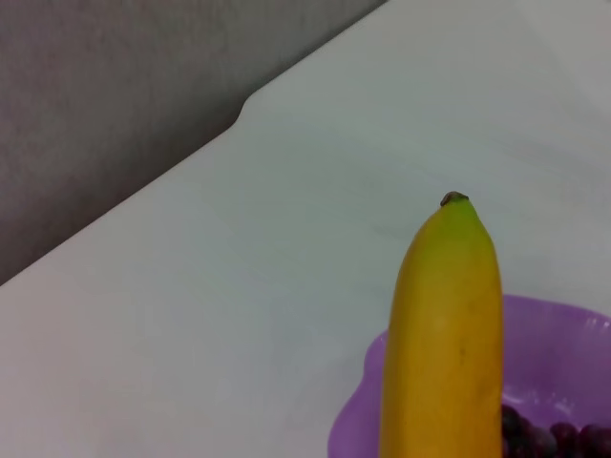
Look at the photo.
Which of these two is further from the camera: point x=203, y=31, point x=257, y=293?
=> point x=203, y=31
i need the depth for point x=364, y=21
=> 76 cm
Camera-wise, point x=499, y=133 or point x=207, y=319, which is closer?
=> point x=207, y=319
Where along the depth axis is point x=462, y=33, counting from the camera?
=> 70 cm
